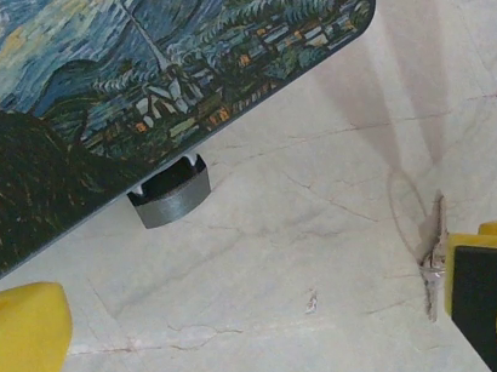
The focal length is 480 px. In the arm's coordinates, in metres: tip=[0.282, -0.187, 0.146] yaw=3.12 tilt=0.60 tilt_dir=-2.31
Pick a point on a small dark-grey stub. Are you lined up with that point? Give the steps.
Small dark-grey stub: at (167, 193)
Where the gripper would land, going straight down: (173, 213)
Offset right in the picture: about -0.003 m
Offset up in the picture: about 0.009 m
Picture right, in the arm's axes = (cos(yaw), sin(yaw)) = (cos(3.12), sin(3.12)) = (-1.000, 0.022)
Picture up, in the arm's axes = (-sin(yaw), cos(yaw)) = (-0.022, -1.000)
Move = offset right * picture right + offset up * picture up = -0.003 * (-1.000, 0.022) + 0.009 * (-0.022, -1.000) = (0.003, -0.009) m
Goal = tip + move = (0.282, -0.187) + (0.003, -0.009) = (0.285, -0.196) m
Distance to move = sqrt(0.003^2 + (-0.009)^2) = 0.009 m
Lined up (within 0.02 m)? 0.009 < 0.02, so yes
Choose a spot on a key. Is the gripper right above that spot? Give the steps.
Key: at (433, 253)
Where the gripper would land, going straight down: (173, 213)
Offset right in the picture: about 0.149 m
Offset up in the picture: about -0.040 m
Picture right, in the arm's axes = (cos(yaw), sin(yaw)) = (cos(3.12), sin(3.12)) = (-1.000, 0.022)
Picture up, in the arm's axes = (-sin(yaw), cos(yaw)) = (-0.022, -1.000)
Move = offset right * picture right + offset up * picture up = 0.149 * (-1.000, 0.022) + (-0.040) * (-0.022, -1.000) = (-0.148, 0.043) m
Goal = tip + move = (0.282, -0.187) + (-0.148, 0.043) = (0.134, -0.144) m
Distance to move = sqrt((-0.148)^2 + 0.043^2) = 0.154 m
Lined up (within 0.02 m)? 0.154 >= 0.02, so no
